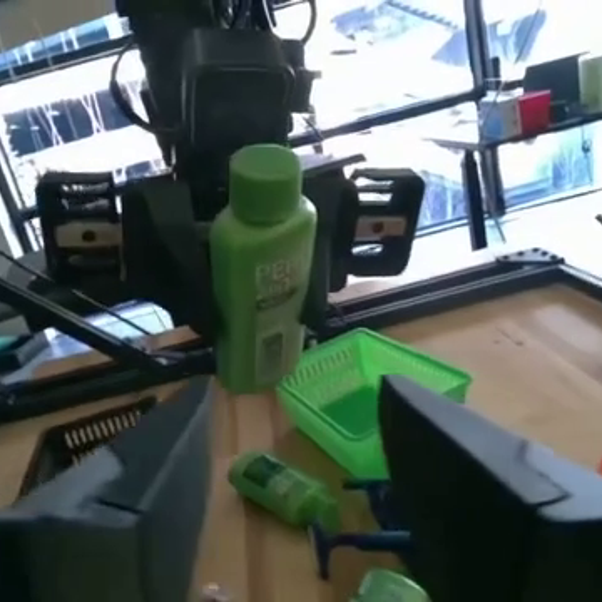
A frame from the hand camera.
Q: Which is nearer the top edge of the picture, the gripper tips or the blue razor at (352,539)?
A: The gripper tips are closer to the top edge than the blue razor at (352,539).
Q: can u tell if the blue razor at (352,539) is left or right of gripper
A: Looks like right.
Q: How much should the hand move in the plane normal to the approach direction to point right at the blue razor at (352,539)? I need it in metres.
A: Go 0.050 m to the right and 0.201 m down.
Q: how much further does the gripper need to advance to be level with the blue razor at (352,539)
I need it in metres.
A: 0.165 m from the fingertips.
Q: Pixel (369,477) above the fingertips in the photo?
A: No.
